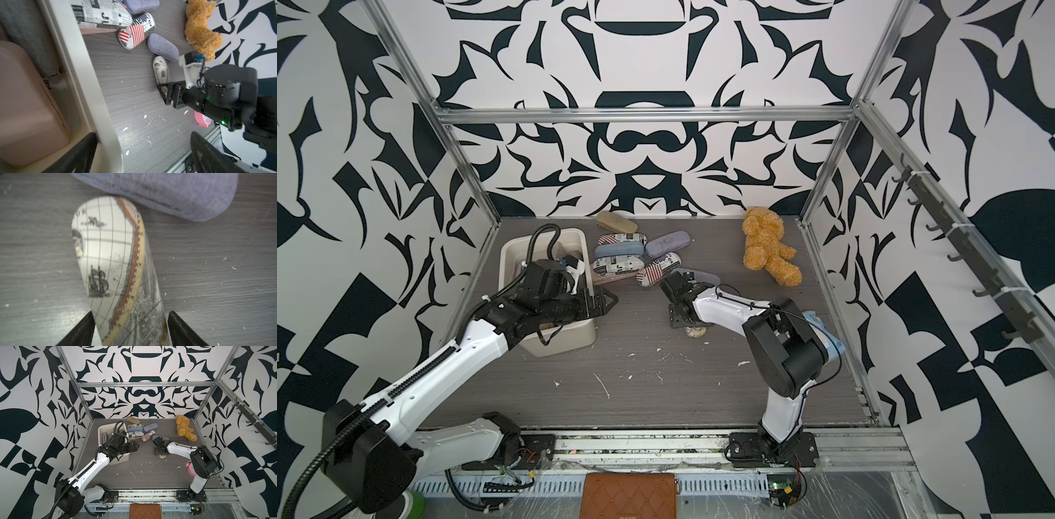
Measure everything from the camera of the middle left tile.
Is the map-print case @ [107, 257] less than 40 mm from the gripper's fingertips?
Answer: no
